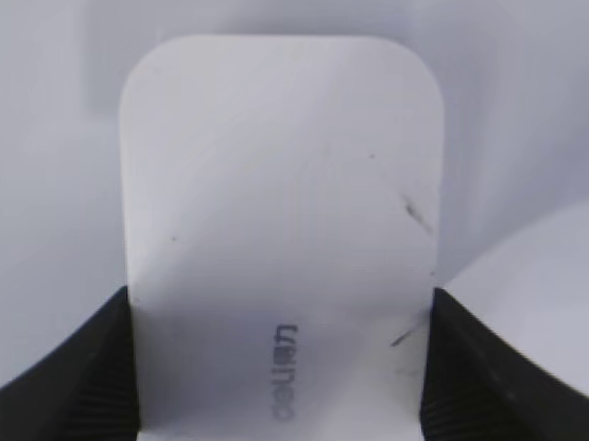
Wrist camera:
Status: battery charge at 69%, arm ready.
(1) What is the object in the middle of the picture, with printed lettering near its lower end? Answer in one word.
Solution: Eraser
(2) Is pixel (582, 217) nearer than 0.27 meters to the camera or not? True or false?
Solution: True.
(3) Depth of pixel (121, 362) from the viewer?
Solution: 0.098 meters.
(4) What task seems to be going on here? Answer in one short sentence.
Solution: The gripper is picking up or holding an eraser.
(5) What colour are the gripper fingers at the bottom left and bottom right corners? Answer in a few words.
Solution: Black or dark grey
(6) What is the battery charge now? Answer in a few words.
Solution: 69%
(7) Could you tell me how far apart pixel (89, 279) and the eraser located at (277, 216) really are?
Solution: 0.066 meters.
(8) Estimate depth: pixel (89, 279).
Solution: 0.137 meters.
